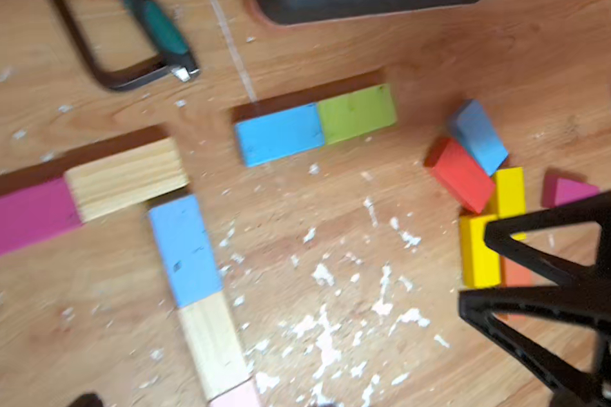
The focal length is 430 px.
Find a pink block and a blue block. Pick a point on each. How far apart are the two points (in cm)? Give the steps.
Pink block: pixel (14, 221), depth ≈ 22.9 cm
Blue block: pixel (182, 239), depth ≈ 26.4 cm
Gap in the image plane ≈ 7.9 cm
Depth gap = 26.4 − 22.9 = 3.5 cm
Distance = √(gap in the image plane² + depth gap²) = √(7.9² + 3.5²) = 8.6 cm
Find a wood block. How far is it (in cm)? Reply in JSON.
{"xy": [135, 175], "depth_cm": 25.4}
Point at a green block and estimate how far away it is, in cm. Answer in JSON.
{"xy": [354, 113], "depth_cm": 31.3}
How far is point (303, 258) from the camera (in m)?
0.313
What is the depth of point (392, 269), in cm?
34.3
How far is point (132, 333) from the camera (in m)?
0.266
